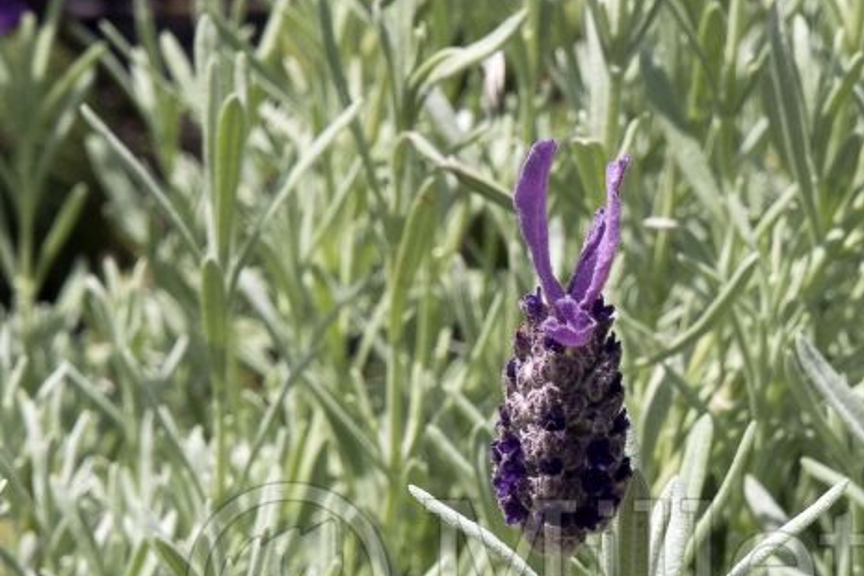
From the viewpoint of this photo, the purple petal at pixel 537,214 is 34.1cm away.
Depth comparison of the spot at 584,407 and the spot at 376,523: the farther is the spot at 376,523.
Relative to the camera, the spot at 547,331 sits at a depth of 34.0cm.
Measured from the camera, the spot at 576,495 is 34.7cm away.
